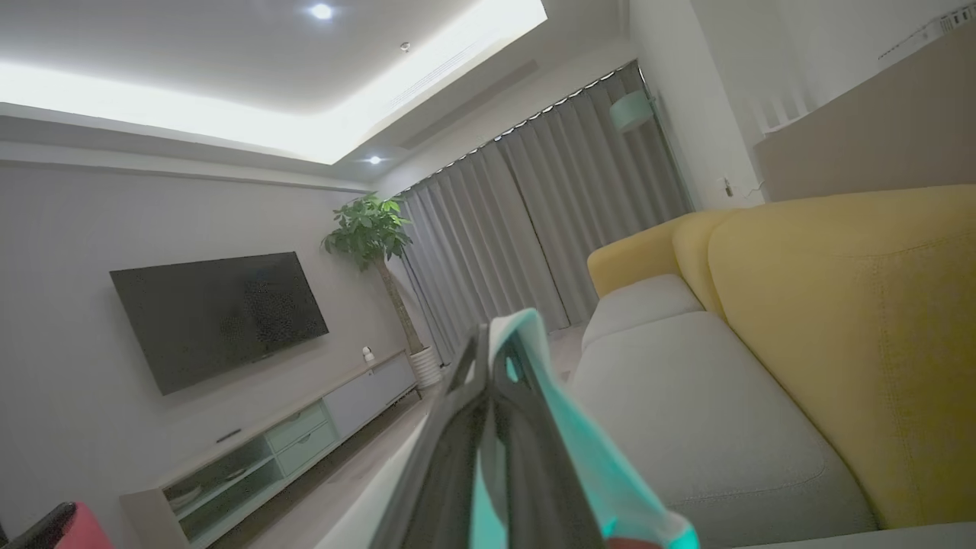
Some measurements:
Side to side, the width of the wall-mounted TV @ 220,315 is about 0.7 metres.
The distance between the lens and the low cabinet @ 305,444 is 2.3 metres.
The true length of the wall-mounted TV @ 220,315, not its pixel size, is 1.2 metres.
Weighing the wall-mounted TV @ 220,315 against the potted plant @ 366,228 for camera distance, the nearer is the wall-mounted TV.
